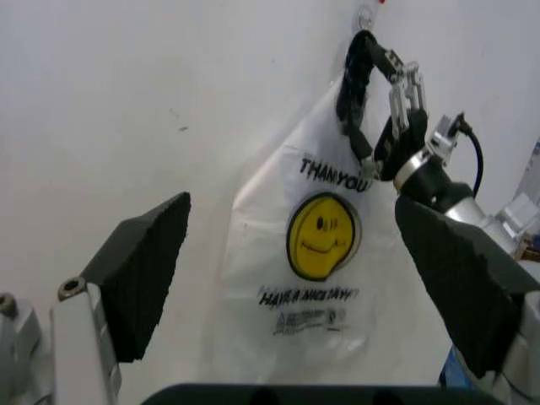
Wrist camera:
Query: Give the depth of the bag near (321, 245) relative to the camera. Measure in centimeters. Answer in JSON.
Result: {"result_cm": 44.4}
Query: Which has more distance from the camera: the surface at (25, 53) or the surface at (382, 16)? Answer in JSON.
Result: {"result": "surface at (382, 16)"}
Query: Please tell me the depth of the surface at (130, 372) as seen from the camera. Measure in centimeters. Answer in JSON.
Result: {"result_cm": 45.9}
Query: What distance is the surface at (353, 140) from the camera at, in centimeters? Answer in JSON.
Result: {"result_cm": 42.3}
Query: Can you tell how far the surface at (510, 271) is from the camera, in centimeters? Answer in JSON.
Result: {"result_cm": 7.8}
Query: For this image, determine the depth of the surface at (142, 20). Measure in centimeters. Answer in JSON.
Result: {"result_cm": 34.5}
